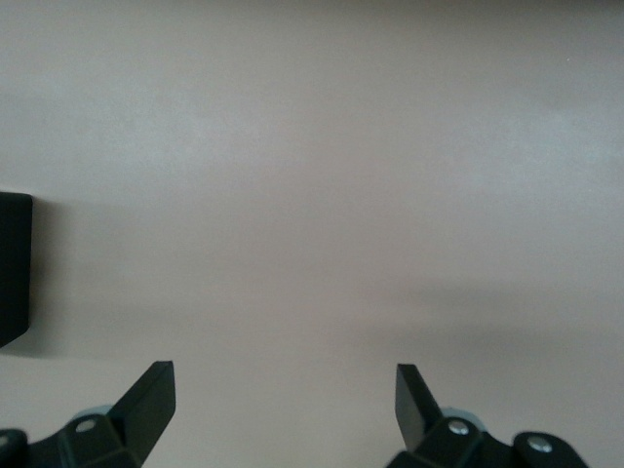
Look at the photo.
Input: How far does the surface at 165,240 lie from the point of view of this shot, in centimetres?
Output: 57.2 centimetres
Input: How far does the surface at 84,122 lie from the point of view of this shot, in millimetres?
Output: 555 millimetres
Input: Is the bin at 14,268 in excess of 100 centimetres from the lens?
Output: no
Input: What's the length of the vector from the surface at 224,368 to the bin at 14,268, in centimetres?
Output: 33.8 centimetres
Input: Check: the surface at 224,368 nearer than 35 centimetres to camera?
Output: no
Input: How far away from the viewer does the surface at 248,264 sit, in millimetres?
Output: 574 millimetres
